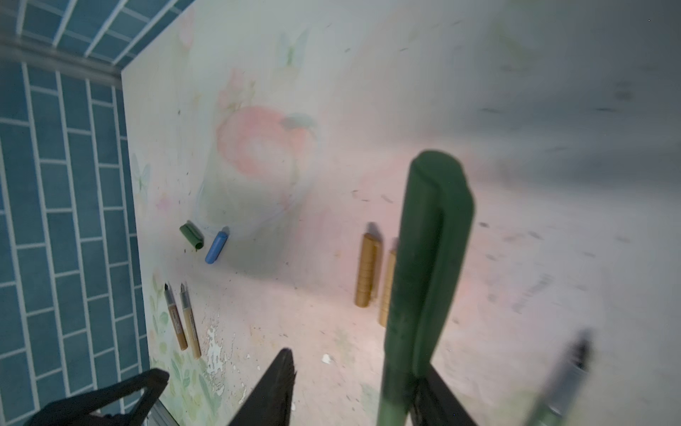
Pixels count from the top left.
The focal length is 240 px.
Would the blue cap at <216, 247> get closer to the centre if the camera's view shifted right? -> no
Which of right or left would make the claim 'the spare green cap at <192, 236> isn't on the gripper's ___' a lie, judging by the camera view? -> left
Suppose the image is mirrored across its vertical midline. Is the spare green cap at <192, 236> then right or left of centre? -> right
